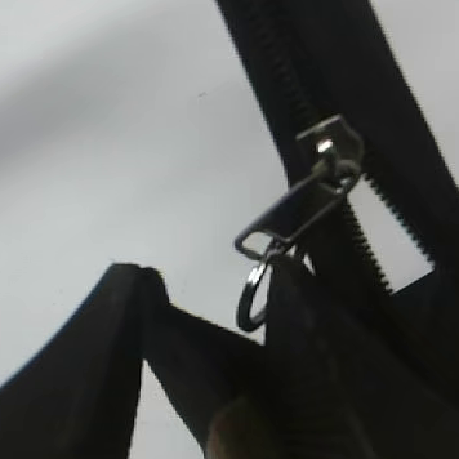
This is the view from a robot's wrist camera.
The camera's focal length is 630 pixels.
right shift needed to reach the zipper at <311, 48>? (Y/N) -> Y.
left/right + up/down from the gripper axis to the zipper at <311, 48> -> Right: 18 millimetres and up: 50 millimetres.
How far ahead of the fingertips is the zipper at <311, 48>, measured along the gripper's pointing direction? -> 5 millimetres.
